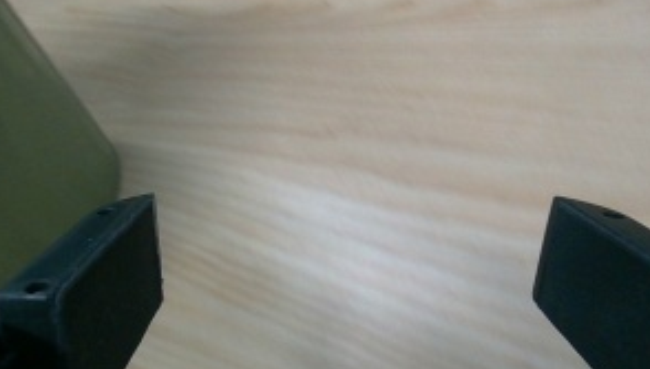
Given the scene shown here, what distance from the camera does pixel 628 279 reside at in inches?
3.01

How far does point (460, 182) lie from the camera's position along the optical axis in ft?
0.574

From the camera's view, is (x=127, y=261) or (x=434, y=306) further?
(x=434, y=306)

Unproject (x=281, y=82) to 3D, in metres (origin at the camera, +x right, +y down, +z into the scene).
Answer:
(-0.022, -0.051, 0.243)

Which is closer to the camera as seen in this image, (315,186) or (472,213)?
(472,213)

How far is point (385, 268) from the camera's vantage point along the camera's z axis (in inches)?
6.37

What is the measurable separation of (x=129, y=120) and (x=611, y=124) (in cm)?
22.9

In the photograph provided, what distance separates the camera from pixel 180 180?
0.221 m

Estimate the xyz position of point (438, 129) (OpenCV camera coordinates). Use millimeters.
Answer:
(45, -22, 194)

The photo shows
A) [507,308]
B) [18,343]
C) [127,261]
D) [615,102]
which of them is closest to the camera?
[18,343]

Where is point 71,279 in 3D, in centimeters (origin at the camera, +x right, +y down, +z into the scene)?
(-3.5, 1.3, 6.4)

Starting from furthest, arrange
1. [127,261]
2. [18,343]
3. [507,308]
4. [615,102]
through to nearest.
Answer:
[615,102] > [507,308] > [127,261] > [18,343]

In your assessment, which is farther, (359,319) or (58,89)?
(58,89)

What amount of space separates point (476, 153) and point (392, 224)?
0.137 ft

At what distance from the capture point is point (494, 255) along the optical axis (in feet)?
0.506

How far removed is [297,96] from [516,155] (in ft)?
0.346

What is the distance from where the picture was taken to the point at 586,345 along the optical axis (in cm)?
8.5

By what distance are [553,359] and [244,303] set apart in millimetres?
98

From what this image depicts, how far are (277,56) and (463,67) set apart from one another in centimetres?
9.9

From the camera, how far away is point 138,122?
261 mm

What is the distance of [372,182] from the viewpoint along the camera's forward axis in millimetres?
186

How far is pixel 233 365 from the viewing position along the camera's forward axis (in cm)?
15.5

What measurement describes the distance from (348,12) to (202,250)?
0.510 feet
